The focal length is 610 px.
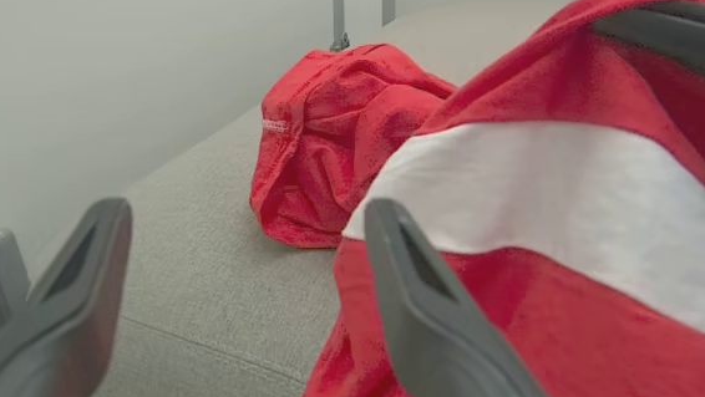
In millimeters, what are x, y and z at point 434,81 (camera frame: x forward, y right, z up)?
(391, 51, 74)

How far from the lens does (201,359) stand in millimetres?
374

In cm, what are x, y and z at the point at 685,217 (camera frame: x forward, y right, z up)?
(15.0, 7.6, -0.4)

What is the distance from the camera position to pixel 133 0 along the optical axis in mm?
832

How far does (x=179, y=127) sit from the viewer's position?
0.991 meters

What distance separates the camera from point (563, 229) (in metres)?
0.160

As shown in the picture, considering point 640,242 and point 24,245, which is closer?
point 640,242

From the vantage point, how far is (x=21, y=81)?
0.675 m

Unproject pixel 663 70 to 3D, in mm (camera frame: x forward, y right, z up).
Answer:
(164, 78, 33)

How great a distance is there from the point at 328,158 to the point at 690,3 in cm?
25.5

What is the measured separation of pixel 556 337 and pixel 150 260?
33.9 cm

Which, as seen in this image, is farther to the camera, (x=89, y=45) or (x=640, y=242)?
(x=89, y=45)

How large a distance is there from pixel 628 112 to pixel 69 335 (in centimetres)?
14.1

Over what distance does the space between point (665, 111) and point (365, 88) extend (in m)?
0.228

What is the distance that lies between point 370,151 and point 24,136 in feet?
1.732

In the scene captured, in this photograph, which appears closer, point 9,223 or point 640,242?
point 640,242

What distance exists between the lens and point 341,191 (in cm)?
37.9

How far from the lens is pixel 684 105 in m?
0.165

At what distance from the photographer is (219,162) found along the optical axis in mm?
557

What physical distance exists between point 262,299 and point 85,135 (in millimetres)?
526

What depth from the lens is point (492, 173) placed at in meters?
0.168
